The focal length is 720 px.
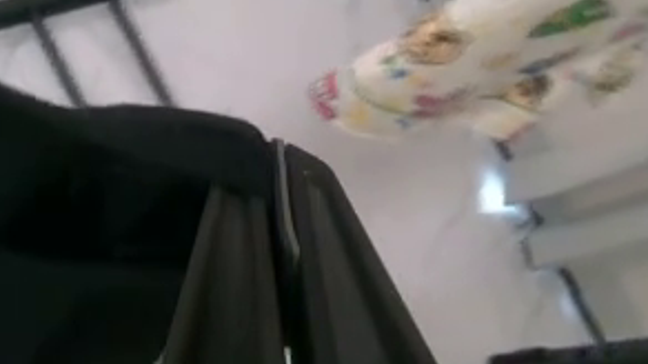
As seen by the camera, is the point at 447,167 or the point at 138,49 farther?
the point at 447,167

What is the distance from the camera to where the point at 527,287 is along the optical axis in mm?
1513

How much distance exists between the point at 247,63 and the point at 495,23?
2.683 feet

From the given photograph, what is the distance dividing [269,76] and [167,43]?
199 millimetres

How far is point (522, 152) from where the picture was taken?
1.559 m

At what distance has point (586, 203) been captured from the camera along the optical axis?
147.9cm

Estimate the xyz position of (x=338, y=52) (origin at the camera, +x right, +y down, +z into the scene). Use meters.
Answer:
(0.023, -0.252, 1.406)

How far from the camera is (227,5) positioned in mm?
1272

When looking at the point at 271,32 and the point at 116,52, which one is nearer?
the point at 116,52

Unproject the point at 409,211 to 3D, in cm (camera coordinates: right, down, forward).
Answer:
(15.4, 5.5, 138.7)

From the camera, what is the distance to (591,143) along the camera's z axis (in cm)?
144.7

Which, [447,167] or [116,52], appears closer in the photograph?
[116,52]

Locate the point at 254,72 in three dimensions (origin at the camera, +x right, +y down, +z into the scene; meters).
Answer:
(-0.127, -0.195, 1.264)

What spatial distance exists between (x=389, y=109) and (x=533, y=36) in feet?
0.365

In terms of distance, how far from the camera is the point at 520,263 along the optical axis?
1.522 metres

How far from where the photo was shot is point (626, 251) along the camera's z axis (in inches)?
56.20

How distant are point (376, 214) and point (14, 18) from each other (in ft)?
2.333

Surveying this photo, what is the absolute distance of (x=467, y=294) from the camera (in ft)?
4.633

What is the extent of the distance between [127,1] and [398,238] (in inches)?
25.19

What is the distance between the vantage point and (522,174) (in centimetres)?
152.1

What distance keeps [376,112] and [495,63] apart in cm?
9.1
